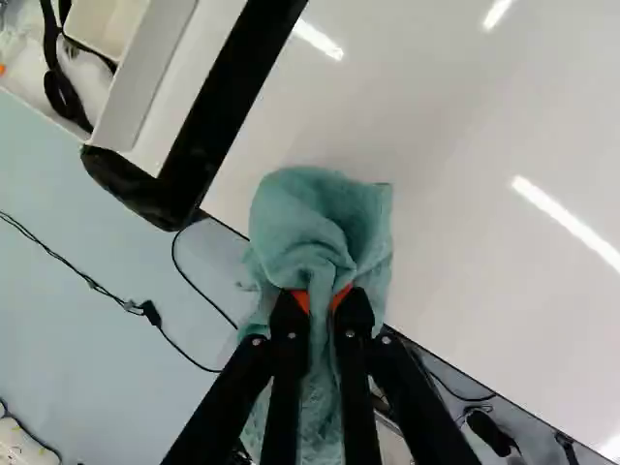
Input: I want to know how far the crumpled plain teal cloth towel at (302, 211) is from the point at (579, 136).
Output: About 0.230 metres.
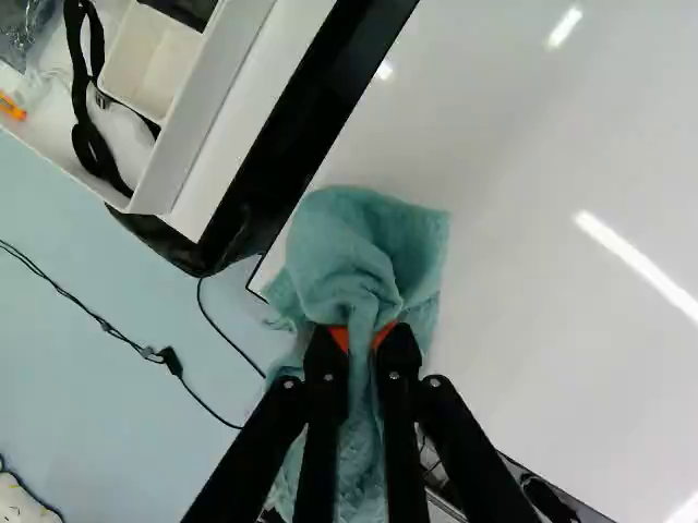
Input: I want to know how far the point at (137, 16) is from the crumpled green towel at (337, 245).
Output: About 0.283 metres.
